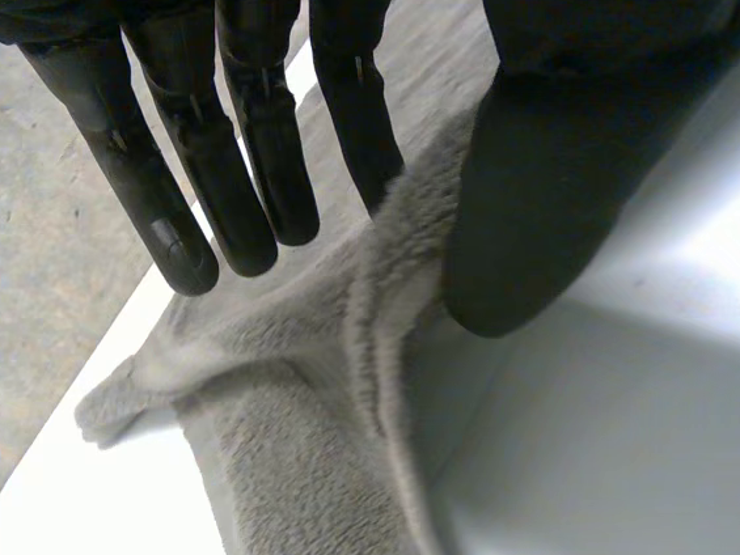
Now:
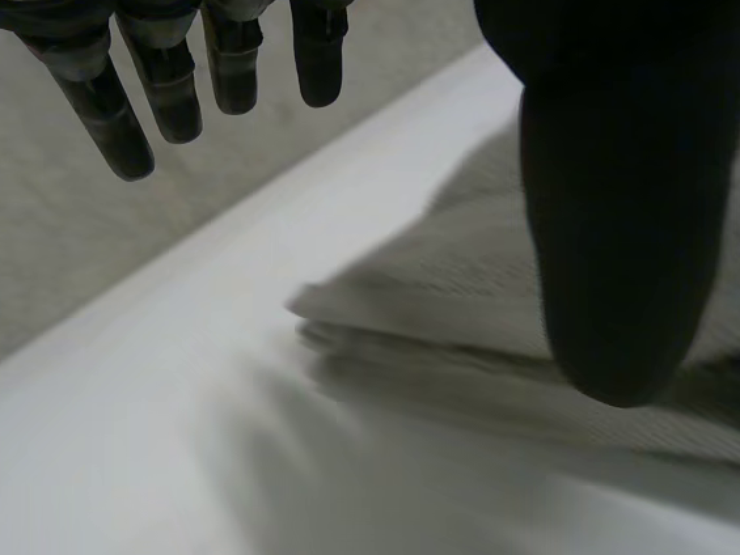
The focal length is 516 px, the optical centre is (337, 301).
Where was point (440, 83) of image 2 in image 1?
out of view
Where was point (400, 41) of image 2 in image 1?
out of view
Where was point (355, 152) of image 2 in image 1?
out of view
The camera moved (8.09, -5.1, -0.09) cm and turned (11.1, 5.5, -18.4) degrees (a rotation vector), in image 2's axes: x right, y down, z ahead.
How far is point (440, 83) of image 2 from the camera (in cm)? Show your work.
Match in image 1: out of view, so can't triangulate
Estimated depth ≈ 76.8 cm
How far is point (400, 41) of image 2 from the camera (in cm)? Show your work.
Match in image 1: out of view, so can't triangulate
Estimated depth ≈ 78.9 cm
